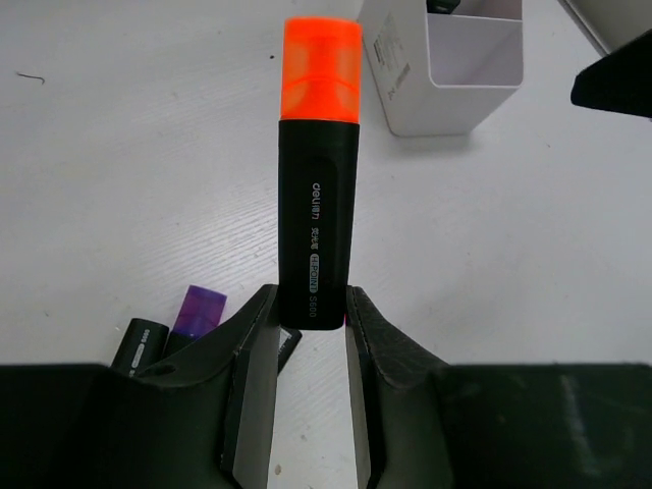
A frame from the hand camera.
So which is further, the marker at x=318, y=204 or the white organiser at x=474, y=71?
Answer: The white organiser.
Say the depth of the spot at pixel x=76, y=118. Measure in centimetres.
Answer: 29 centimetres.
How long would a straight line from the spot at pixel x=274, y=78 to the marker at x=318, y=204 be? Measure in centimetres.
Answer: 26 centimetres.
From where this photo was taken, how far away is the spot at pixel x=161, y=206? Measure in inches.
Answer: 11 inches.
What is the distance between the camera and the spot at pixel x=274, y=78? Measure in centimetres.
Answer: 35 centimetres.
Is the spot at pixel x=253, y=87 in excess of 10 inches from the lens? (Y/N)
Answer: Y.
